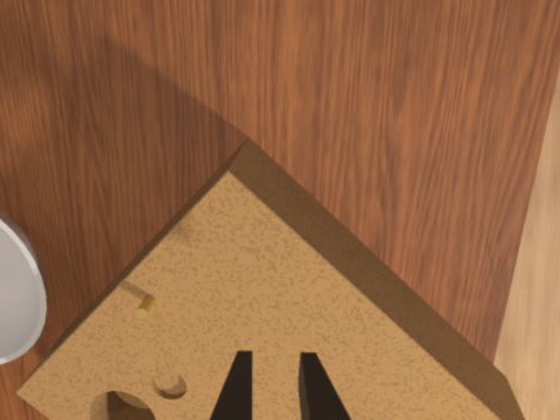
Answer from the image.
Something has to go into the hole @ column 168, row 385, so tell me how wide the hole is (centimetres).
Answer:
1.6
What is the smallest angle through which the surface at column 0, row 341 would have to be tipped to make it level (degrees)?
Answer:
59
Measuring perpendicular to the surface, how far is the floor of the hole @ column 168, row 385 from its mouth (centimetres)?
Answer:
0.3
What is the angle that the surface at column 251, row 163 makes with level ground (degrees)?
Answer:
90
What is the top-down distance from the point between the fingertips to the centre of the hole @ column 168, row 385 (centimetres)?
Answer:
6.7
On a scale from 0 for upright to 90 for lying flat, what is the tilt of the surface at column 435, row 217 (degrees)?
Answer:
90
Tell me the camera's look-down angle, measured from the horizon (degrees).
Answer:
67
